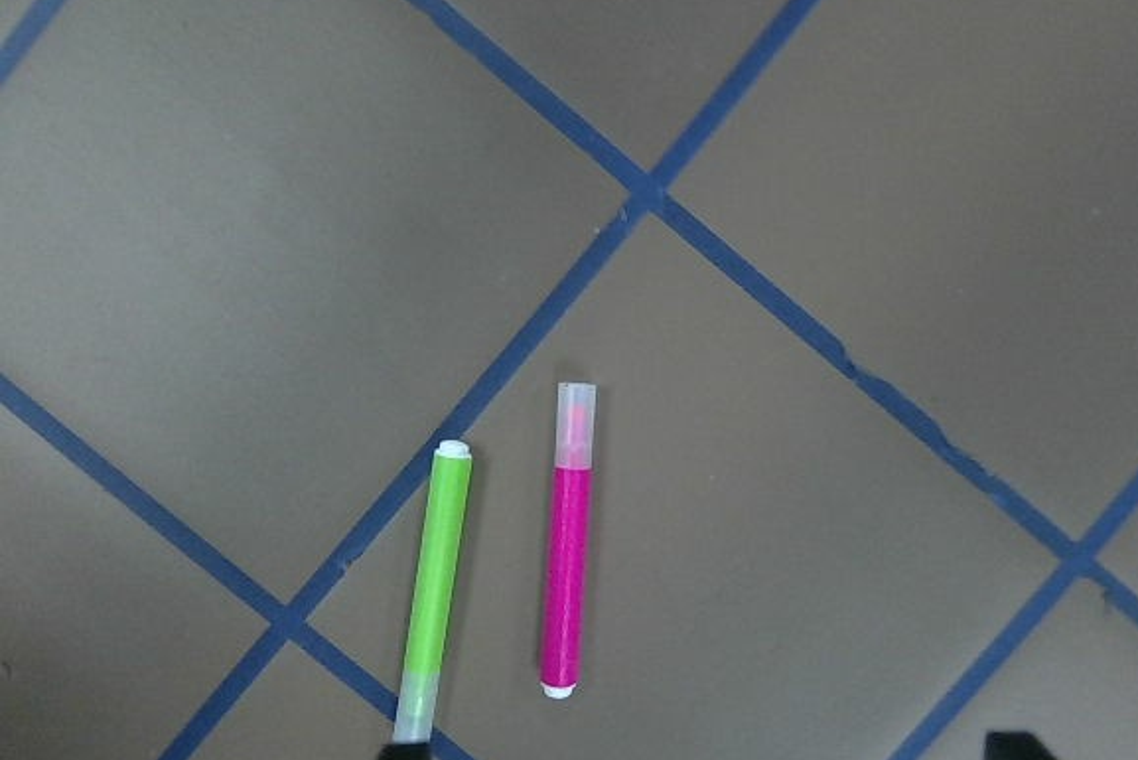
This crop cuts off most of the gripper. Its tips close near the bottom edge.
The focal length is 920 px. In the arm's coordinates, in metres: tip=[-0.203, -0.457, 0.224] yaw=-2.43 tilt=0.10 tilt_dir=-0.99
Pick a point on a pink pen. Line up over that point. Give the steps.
Pink pen: pixel (576, 397)
Spot straight below the gripper: (658, 556)
Gap right in the picture ≈ -0.033 m
Gap up in the picture ≈ 0.069 m
Picture right, in the arm's axes = (cos(yaw), sin(yaw)) = (cos(-2.43), sin(-2.43)) = (-0.757, -0.653)
Picture up, in the arm's axes = (-sin(yaw), cos(yaw)) = (0.653, -0.757)
Move = gap right × picture right + gap up × picture up = -0.033 × (-0.757, -0.653) + 0.069 × (0.653, -0.757) = (0.070, -0.031) m
Goal = tip + move = (-0.203, -0.457) + (0.070, -0.031) = (-0.133, -0.488) m
Distance to move = √(0.070² + (-0.031)²) = 0.077 m
Lined up already (within 0.02 m)? 0.077 ≥ 0.02, so no
